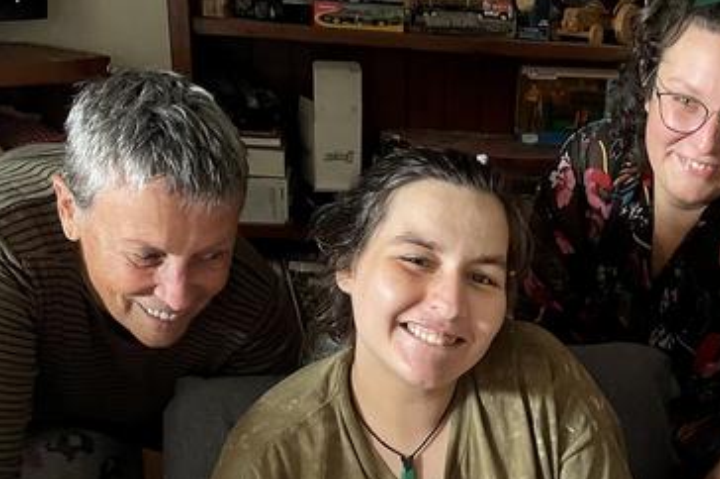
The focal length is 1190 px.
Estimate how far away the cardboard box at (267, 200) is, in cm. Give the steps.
Edges: (240, 216), (289, 216)
Actual size ≈ 12.6 cm
Size in the image = 289 - 240 = 49 px
Depth = focal length × actual size / size in the image = 1190 × 12.6 / 49 = 306.0 cm
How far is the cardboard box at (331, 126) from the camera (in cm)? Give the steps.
Edges: (331, 60), (331, 193)
Actual size ≈ 35.0 cm
Size in the image = 193 - 60 = 133 px
Depth = focal length × actual size / size in the image = 1190 × 35.0 / 133 = 313.2 cm
